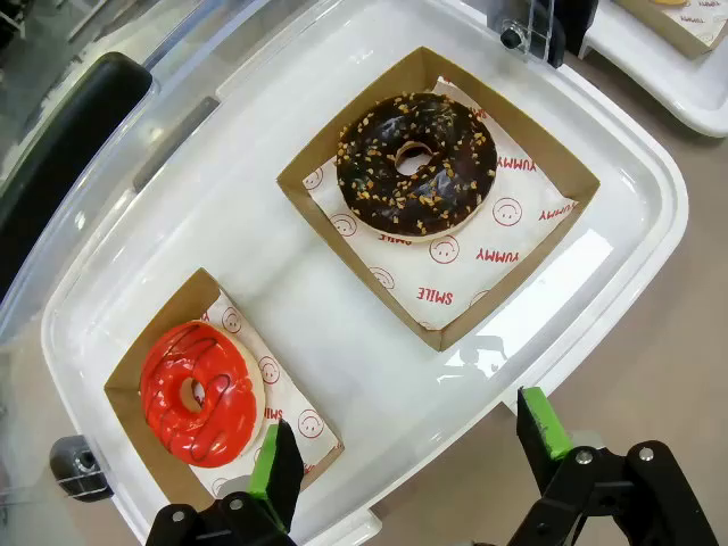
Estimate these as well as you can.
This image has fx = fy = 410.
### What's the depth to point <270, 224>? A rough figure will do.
Point <270, 224> sits 26 cm from the camera.

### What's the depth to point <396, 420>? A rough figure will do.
Point <396, 420> sits 23 cm from the camera.

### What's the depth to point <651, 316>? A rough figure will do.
Point <651, 316> sits 23 cm from the camera.

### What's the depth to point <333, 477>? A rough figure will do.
Point <333, 477> sits 23 cm from the camera.

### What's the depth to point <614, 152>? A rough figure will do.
Point <614, 152> sits 24 cm from the camera.

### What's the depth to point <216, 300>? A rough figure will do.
Point <216, 300> sits 26 cm from the camera.

